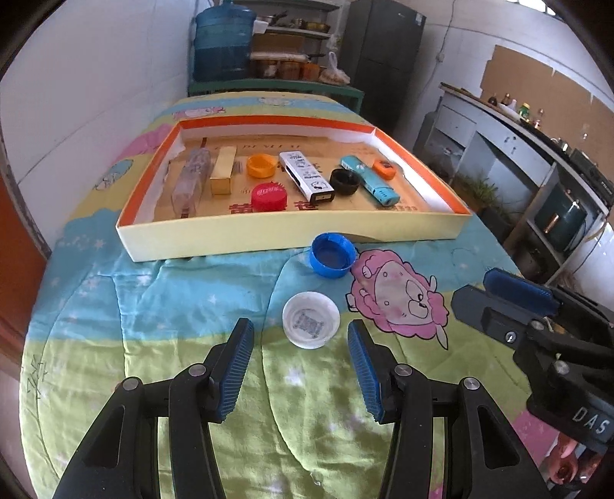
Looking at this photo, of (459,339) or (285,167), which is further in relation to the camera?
(285,167)

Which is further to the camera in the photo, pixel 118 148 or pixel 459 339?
pixel 118 148

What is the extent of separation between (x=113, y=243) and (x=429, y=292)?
0.248 metres

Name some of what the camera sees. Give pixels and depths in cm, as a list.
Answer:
- tray (288, 238): 15.7 cm
- quilt (153, 307): 12.0 cm
- blue cap (332, 255): 16.0 cm
- white cap (311, 319): 12.5 cm

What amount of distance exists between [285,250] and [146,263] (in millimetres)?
100

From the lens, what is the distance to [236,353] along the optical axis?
3.50 inches

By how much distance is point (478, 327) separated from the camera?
0.087 m

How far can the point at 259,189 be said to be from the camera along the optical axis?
0.186 meters

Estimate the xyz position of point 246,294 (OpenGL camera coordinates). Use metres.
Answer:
(-0.033, -0.019, -0.138)

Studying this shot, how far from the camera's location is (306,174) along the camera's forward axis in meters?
0.211

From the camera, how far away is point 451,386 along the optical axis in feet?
0.218

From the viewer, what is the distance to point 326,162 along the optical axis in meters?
0.255

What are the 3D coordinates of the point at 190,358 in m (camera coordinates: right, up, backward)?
(-0.058, -0.050, -0.106)

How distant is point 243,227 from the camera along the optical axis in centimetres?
13.9

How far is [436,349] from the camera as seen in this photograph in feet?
0.424

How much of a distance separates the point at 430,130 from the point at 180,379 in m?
1.746

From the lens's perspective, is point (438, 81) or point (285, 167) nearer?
point (285, 167)

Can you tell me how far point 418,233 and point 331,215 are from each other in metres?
0.090
